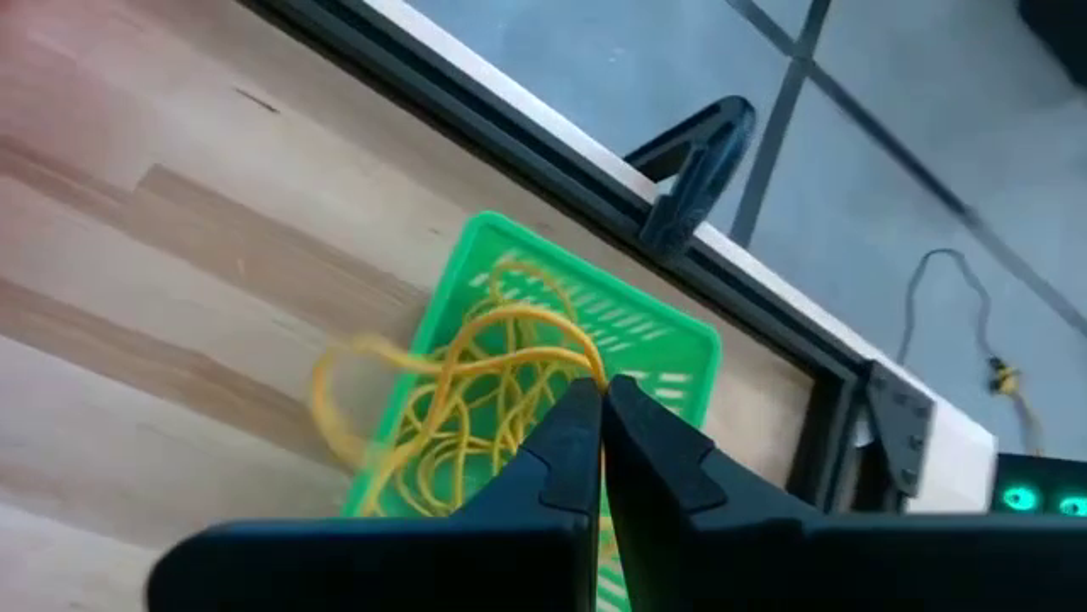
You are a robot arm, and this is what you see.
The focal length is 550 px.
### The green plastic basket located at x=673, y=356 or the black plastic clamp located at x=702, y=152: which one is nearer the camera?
The green plastic basket

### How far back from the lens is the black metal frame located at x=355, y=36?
8.3 inches

